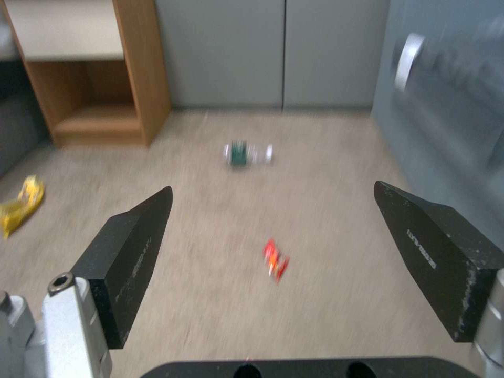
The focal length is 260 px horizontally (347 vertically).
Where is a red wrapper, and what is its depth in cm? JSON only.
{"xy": [275, 259], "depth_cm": 57.9}
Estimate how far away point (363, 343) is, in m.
0.455
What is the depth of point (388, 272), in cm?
55.8
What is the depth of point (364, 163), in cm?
85.4
